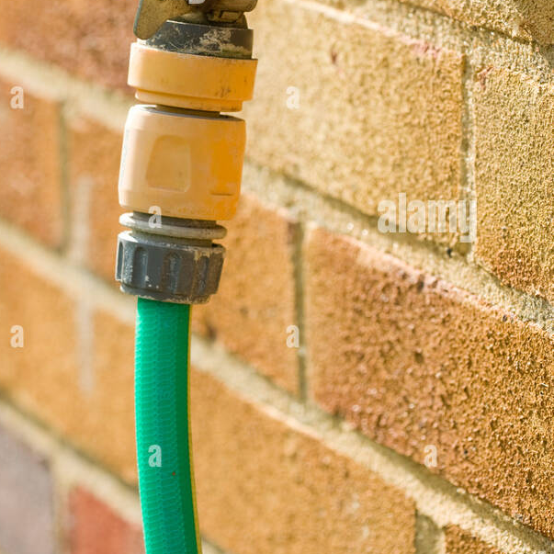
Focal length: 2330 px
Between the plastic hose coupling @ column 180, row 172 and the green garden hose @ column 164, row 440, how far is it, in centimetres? About 8.3 centimeters.
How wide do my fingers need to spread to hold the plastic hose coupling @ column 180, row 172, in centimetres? The plastic hose coupling @ column 180, row 172: about 3.5 centimeters.
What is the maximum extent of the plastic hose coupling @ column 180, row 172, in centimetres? About 7.3 centimeters.
